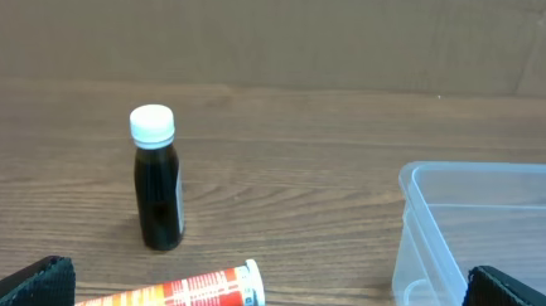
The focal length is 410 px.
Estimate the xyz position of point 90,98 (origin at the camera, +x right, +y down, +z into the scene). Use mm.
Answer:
(-252, -75, 558)

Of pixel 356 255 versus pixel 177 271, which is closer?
pixel 177 271

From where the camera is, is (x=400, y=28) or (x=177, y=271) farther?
(x=400, y=28)

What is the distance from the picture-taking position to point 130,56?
0.592 m

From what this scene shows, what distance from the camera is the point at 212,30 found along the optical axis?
1.878 feet

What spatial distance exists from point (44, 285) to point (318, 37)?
541mm

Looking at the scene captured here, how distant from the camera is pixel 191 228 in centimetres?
35.3

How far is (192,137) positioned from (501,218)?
0.326m

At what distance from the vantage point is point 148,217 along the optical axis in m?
0.310

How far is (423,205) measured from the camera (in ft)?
0.748

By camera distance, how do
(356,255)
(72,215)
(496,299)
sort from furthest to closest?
(72,215) > (356,255) > (496,299)

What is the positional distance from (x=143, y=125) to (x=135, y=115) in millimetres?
12

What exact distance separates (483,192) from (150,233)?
9.50 inches

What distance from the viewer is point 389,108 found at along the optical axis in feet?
1.883

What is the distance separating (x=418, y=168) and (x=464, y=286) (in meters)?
0.086

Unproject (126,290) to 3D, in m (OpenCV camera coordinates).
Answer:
(-0.105, 0.098, 0.295)

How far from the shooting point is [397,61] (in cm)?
59.7

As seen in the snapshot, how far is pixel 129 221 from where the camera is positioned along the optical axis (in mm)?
357

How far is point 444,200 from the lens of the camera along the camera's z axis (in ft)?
0.899

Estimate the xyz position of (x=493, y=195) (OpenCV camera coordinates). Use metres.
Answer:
(0.147, 0.028, 0.275)

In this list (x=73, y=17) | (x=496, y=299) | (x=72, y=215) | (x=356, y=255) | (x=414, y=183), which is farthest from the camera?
(x=73, y=17)

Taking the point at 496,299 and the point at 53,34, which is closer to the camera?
the point at 496,299
